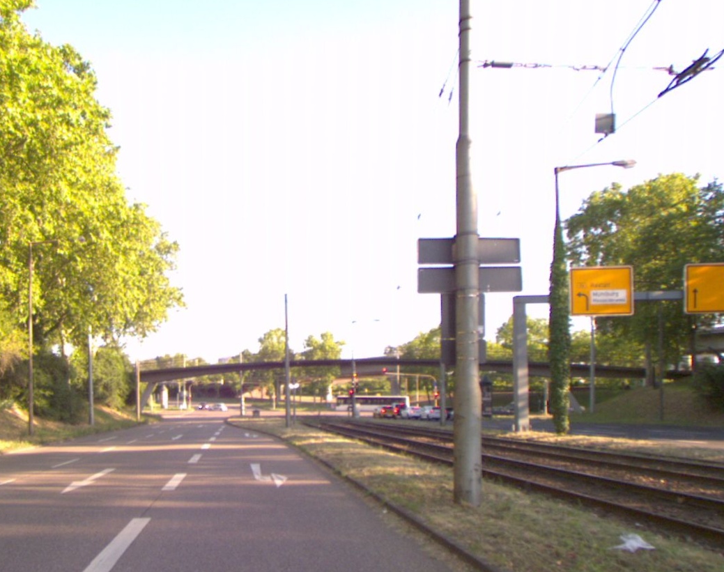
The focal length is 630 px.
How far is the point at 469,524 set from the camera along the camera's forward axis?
25.1 ft

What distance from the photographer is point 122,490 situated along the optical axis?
38.3ft

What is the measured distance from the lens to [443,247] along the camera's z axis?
896cm

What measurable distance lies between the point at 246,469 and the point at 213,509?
6.22m

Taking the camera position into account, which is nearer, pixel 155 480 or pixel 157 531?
pixel 157 531

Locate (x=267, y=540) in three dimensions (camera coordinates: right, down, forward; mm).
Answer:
(-1155, 3038, 7175)

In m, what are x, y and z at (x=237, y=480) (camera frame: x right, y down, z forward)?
(-2.78, 4.20, 13.21)

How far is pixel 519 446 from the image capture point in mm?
23628

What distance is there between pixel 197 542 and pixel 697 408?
159ft

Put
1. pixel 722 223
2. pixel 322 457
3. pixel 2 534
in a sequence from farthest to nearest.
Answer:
pixel 722 223
pixel 322 457
pixel 2 534

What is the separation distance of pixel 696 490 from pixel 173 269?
210ft

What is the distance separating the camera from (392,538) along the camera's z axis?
7401 millimetres

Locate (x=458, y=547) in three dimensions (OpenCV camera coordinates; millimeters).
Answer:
(944, 2664, 6442)

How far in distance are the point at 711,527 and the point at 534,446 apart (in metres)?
13.7

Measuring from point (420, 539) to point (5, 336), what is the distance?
23.4 metres

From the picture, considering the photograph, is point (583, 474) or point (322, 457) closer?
point (583, 474)

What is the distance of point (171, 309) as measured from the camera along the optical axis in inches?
2558

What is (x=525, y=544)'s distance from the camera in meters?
6.63

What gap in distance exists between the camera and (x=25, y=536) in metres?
7.28

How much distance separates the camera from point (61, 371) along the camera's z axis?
135 ft

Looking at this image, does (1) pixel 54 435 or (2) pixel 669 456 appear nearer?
(2) pixel 669 456

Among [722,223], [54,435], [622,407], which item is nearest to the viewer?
[54,435]

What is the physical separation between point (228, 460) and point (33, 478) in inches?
224
